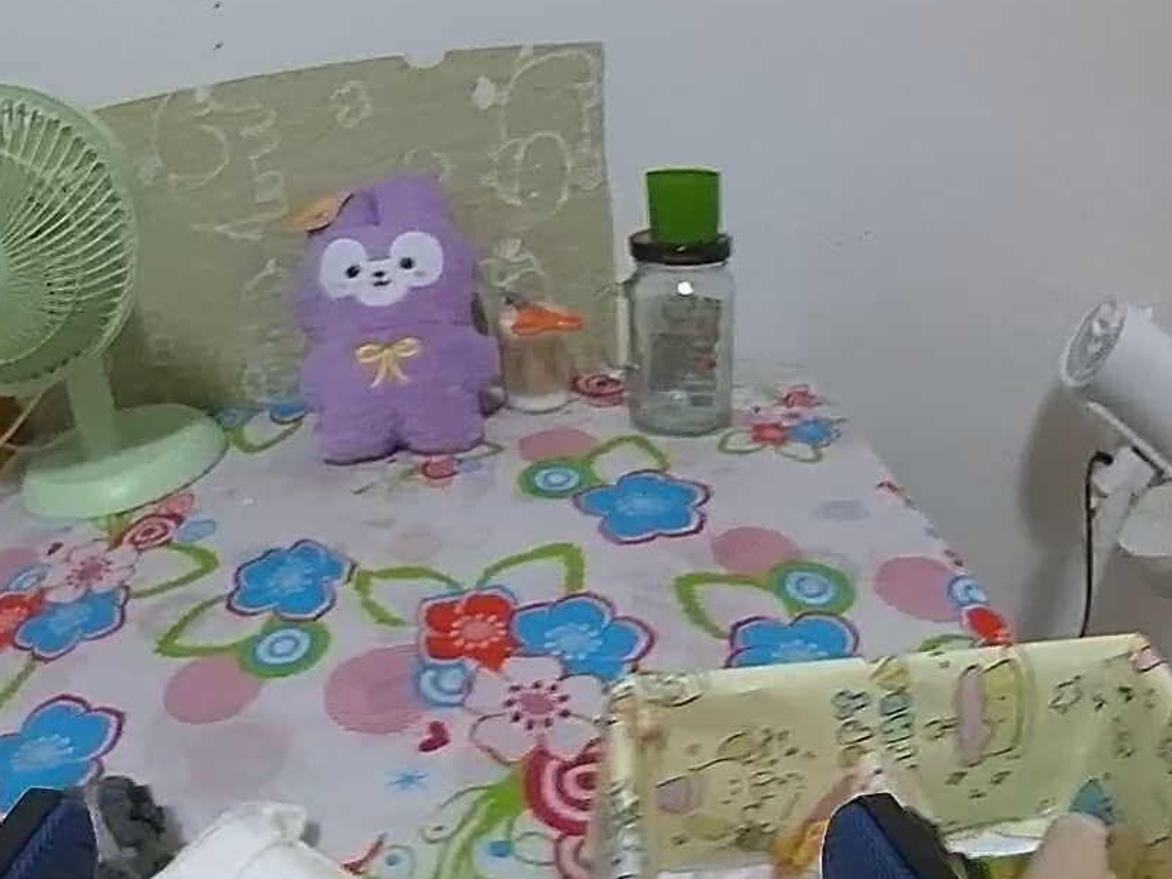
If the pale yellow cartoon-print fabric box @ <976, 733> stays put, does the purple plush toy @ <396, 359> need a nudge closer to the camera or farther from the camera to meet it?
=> Closer.
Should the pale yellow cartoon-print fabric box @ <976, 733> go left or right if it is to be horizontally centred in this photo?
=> Left.
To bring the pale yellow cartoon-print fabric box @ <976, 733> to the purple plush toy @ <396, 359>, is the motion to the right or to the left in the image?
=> Left.
